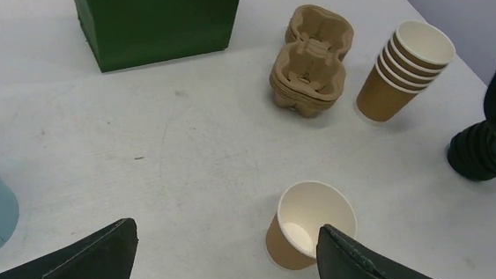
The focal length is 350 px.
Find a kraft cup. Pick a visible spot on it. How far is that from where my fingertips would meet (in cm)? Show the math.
Where the fingertips would meet: pixel (225, 229), depth ≈ 14.9 cm
Kraft cup: pixel (310, 205), depth ≈ 41.0 cm
Forward = object depth - fingertip depth = 41.0 - 14.9 = 26.1 cm
Right of the fingertips ≈ 9.2 cm
Down from the fingertips ≈ 0.2 cm
Distance = √(forward² + right² + down²) = √(26.1² + 9.2² + 0.2²) = 27.7 cm
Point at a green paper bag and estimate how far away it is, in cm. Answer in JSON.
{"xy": [139, 18], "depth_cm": 45.1}
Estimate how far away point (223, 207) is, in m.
0.441
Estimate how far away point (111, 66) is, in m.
0.497
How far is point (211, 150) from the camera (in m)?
0.479
